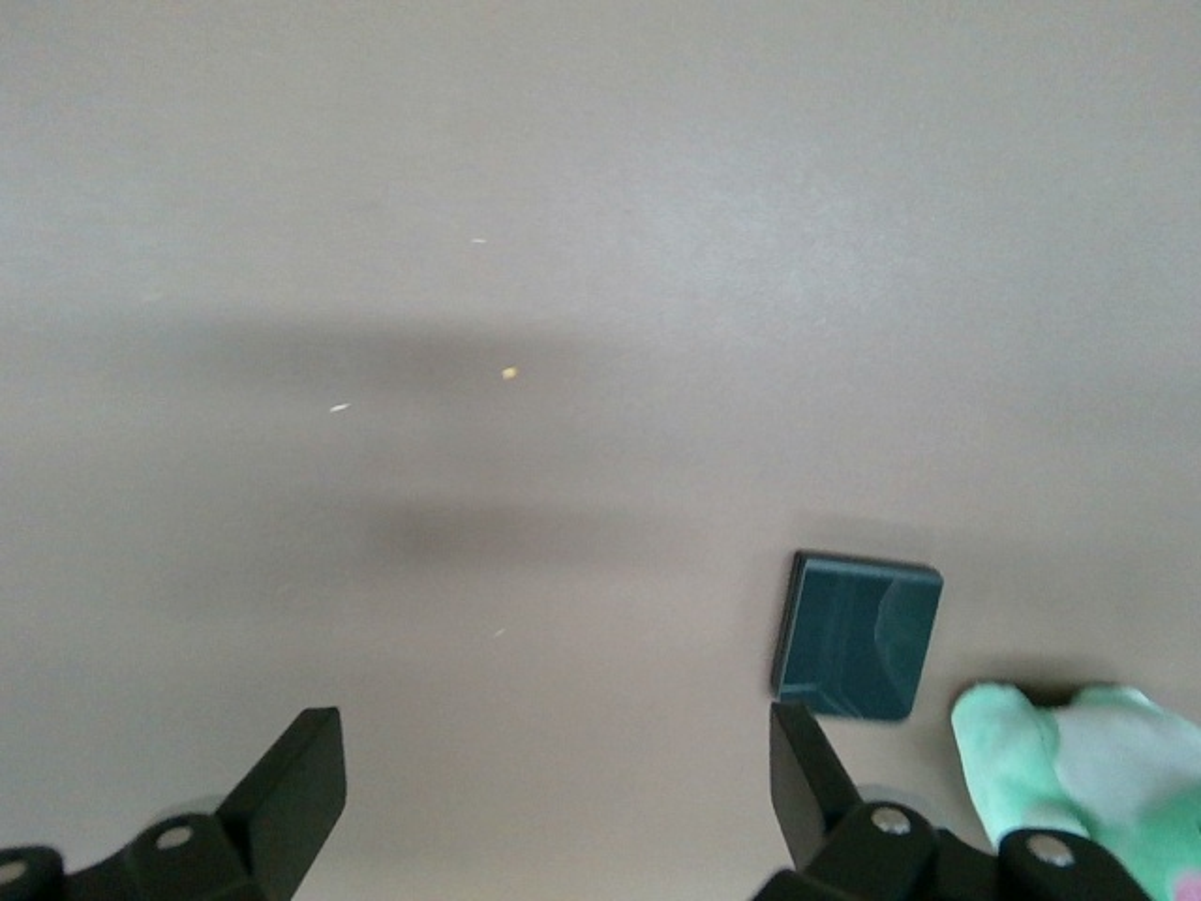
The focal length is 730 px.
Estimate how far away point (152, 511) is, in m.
0.358
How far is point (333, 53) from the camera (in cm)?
31.4
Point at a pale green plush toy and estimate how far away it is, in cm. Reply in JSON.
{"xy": [1079, 761], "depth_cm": 30.7}
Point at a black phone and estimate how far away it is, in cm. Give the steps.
Pixel: (856, 635)
Endpoints: (839, 717), (870, 560)
Span in the image = sqrt((870 - 839)**2 + (717 - 560)**2) = 160 px
True span ~ 8.5 cm
Distance from the camera = focal length * true span / span in the image = 730 * 8.5 / 160 = 38.8 cm
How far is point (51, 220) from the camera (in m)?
0.328
